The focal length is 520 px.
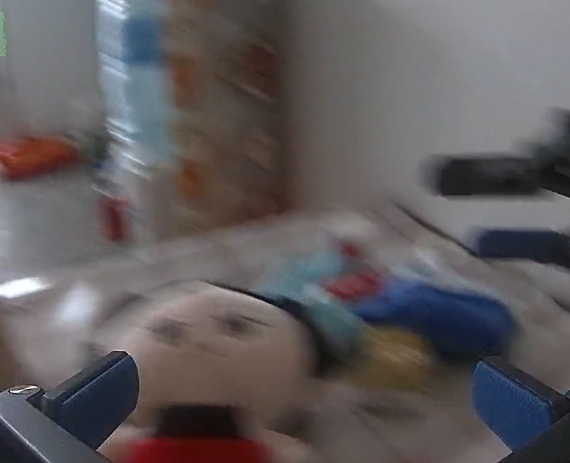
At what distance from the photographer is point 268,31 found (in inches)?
33.19

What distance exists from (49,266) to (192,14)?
99.4cm

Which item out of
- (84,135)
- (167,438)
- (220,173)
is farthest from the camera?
(84,135)

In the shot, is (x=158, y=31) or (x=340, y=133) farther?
(x=158, y=31)

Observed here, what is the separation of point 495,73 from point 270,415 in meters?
0.443

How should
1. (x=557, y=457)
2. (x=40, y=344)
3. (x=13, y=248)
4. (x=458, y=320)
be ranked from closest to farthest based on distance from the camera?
1. (x=557, y=457)
2. (x=458, y=320)
3. (x=40, y=344)
4. (x=13, y=248)

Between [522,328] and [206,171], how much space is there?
0.600 metres

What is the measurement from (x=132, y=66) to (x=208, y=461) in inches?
37.72

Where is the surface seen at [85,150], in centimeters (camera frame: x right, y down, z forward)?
(-93.5, -37.7, 231.5)

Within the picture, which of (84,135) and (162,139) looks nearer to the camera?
(162,139)

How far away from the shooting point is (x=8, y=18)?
2.086 metres

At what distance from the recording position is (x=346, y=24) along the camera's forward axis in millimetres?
765

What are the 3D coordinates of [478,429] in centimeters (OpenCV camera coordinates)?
(14.2, 14.6, 34.8)

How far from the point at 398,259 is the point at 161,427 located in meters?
0.382

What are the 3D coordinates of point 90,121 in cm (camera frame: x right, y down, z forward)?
(-90.4, -50.8, 228.1)

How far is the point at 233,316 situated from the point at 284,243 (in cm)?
31.7

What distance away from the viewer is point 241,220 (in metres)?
0.929

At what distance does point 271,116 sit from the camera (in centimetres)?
89.8

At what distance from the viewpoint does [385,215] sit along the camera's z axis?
0.702 meters

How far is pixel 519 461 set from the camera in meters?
0.070

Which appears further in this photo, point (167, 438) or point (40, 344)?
point (40, 344)

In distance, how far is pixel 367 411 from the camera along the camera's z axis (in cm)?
38.0

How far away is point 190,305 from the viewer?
347mm
